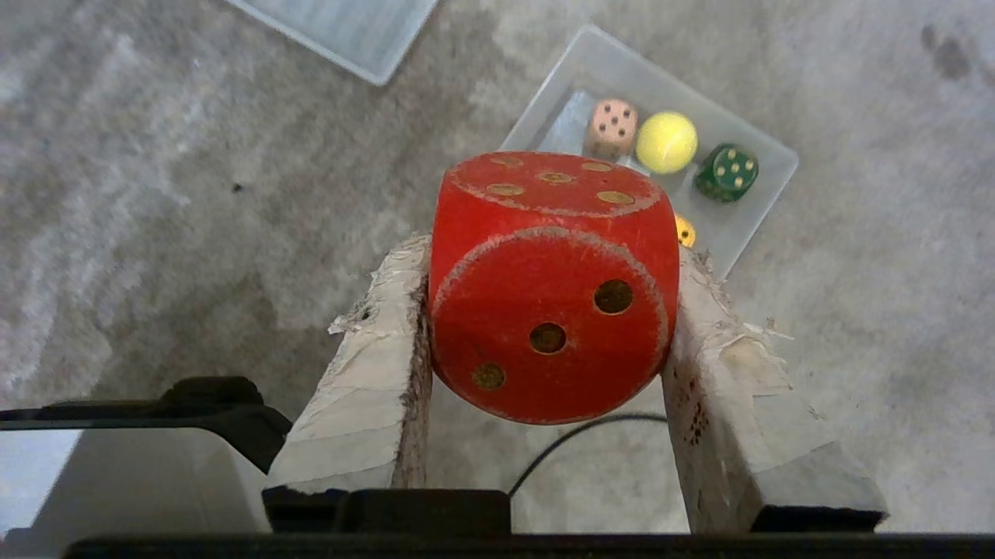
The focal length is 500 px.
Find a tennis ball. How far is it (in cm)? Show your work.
Position in the image: (668, 137)
Edges: (666, 112), (666, 173)
Size in the image = 173 - 112 = 61 px
Actual size: about 6.2 cm
Distance = focal length * actual size / size in the image = 500 * 6.2 / 61 = 50.8 cm
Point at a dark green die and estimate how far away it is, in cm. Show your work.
Position in the image: (731, 168)
Edges: (710, 199), (744, 148)
Size in the image = sqrt((744 - 710)^2 + (199 - 148)^2) = 61 px
Actual size: about 6.1 cm
Distance = focal length * actual size / size in the image = 500 * 6.1 / 61 = 50.0 cm
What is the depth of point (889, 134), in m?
0.568
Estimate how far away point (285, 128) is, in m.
0.597
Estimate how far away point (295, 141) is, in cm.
59.5
